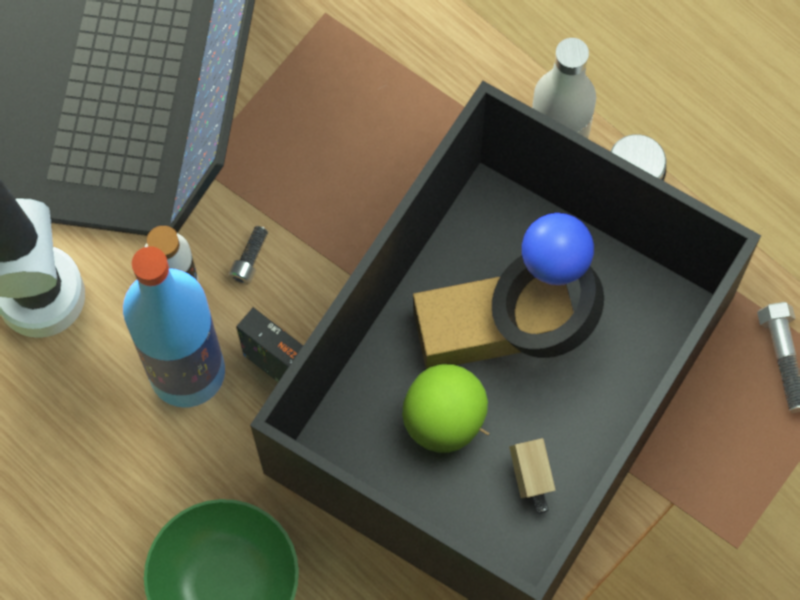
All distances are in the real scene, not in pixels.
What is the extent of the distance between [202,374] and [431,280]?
261mm

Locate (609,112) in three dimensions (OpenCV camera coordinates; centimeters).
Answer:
(30.0, -26.8, 286.7)

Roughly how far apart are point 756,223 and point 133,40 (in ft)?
3.510

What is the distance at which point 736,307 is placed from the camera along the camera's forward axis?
200.0 centimetres

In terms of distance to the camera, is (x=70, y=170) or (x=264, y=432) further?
(x=70, y=170)

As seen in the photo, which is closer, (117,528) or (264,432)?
(264,432)

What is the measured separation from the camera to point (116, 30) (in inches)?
82.52

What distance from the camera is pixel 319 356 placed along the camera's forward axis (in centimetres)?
184.9

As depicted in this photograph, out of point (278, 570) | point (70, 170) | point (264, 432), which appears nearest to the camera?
point (264, 432)

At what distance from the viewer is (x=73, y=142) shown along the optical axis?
2054 mm

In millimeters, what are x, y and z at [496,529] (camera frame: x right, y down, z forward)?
(93, 220, 1922)

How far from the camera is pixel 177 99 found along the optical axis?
6.791 feet

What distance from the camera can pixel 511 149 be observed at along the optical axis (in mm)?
1976

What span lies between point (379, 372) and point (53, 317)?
12.77 inches

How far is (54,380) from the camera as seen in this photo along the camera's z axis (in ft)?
6.498

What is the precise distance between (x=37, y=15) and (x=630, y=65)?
1.064m

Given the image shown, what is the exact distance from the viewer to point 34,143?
2054 mm
